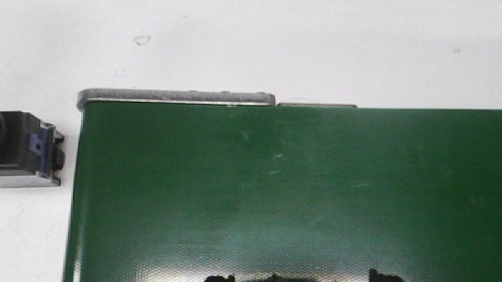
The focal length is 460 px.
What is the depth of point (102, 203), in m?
0.18
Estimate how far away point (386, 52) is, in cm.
26.8
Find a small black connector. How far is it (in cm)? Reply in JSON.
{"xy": [28, 152], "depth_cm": 22.2}
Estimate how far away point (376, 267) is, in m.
0.17
